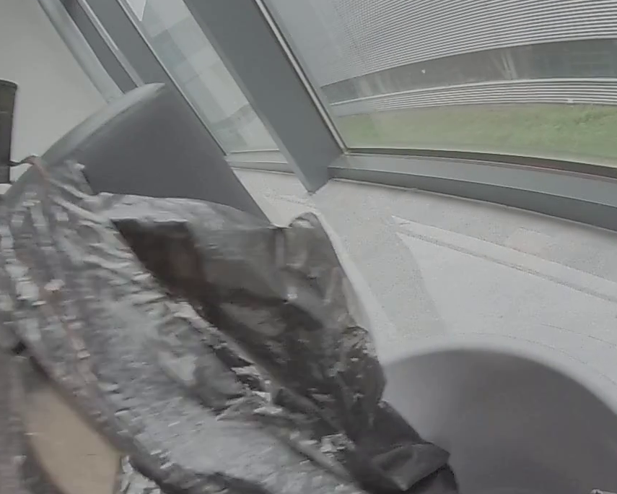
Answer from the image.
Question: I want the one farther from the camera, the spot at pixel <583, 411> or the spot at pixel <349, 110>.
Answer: the spot at pixel <349, 110>

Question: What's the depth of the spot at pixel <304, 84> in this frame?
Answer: 107.0 cm

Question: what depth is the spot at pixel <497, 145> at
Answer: 66.3 cm

